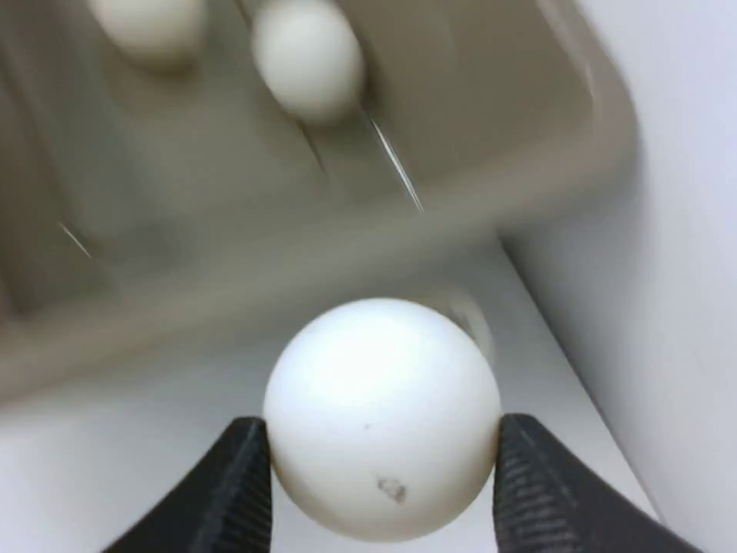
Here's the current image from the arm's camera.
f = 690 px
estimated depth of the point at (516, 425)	11.1 cm
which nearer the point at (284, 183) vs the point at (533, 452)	The point at (533, 452)
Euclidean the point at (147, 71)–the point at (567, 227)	18.2 cm
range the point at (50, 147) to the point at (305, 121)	10.1 cm
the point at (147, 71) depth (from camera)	28.8 cm
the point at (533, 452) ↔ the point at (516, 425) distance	1.1 cm
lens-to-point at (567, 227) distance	27.4 cm
